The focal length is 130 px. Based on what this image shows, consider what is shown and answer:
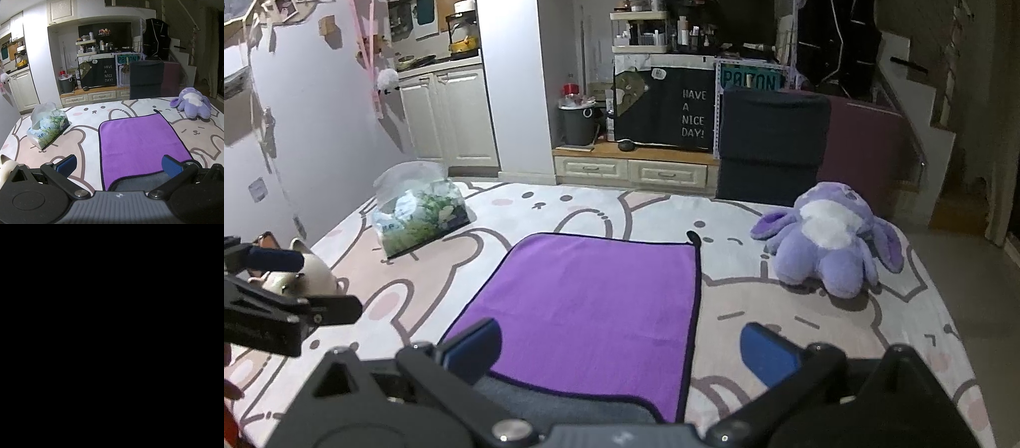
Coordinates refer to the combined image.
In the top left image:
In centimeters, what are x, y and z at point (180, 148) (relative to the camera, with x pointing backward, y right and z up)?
(-37.8, 23.1, -12.0)

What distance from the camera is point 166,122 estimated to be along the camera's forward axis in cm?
50.6

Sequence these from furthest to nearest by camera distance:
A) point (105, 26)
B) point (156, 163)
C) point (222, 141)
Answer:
point (105, 26)
point (222, 141)
point (156, 163)

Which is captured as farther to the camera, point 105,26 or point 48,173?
point 105,26

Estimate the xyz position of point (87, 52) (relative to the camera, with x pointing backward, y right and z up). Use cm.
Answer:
(-191.4, -40.1, 97.8)

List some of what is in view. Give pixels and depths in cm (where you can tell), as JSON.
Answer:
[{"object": "white cat-shaped holder", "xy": [0, 172]}, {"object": "purple towel", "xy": [140, 144], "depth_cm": 41.2}, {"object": "plastic tissue pack", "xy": [48, 127], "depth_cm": 43.4}, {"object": "dark chair", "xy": [146, 79], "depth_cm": 125.2}, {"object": "purple plush toy", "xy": [192, 103], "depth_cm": 51.7}]

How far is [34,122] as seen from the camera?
413mm

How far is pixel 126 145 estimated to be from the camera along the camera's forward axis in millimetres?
413

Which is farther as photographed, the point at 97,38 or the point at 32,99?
the point at 32,99

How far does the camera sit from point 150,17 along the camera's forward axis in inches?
60.64

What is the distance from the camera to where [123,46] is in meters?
2.17

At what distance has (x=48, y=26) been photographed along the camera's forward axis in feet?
4.83

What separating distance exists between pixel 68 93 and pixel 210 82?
3.00 meters

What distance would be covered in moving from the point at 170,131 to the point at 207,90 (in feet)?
8.97

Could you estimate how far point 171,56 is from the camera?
189.8 centimetres

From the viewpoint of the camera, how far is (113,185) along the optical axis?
0.26m

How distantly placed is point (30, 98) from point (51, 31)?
48.88 inches

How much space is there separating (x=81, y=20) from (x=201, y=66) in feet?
8.82
